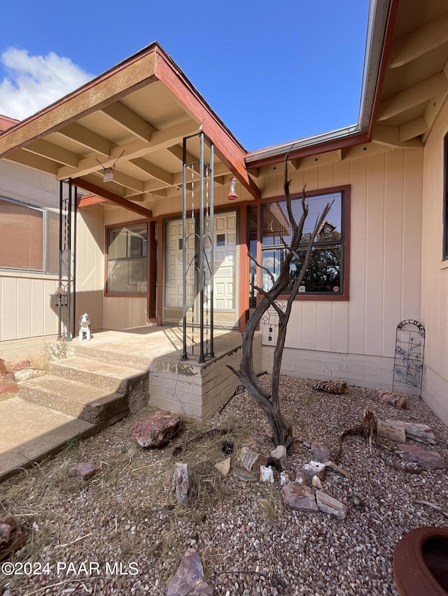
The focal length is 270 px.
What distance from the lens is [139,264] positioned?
5.34m

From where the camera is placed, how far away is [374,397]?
3.06 metres

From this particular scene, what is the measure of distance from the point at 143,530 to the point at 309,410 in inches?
70.5

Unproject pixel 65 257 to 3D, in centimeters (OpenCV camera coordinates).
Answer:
(-280, -72, 471)

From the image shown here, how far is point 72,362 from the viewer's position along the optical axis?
118 inches

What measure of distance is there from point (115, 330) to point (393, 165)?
184 inches

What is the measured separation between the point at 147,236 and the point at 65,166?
177cm

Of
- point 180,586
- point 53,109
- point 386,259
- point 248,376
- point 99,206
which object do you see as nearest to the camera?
point 180,586

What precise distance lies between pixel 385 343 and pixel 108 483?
3280mm

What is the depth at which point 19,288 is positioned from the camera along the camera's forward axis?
4.23 meters

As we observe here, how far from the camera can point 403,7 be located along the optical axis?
1833mm

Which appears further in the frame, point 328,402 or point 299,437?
point 328,402

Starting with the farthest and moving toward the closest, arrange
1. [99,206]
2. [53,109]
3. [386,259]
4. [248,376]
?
[99,206] > [386,259] > [53,109] > [248,376]

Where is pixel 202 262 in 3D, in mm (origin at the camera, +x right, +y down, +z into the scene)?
(-201, -336, 2510)

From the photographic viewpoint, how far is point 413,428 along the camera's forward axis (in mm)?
2162

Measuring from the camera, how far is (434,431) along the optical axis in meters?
2.26

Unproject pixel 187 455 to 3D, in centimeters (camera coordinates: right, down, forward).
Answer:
(-26, 113, 192)

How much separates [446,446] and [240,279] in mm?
3020

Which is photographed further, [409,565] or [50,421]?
[50,421]

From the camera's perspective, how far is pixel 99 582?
1.11 meters

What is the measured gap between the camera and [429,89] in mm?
2389

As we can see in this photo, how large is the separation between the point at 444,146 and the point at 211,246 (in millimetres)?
2387

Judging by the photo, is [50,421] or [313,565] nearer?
[313,565]
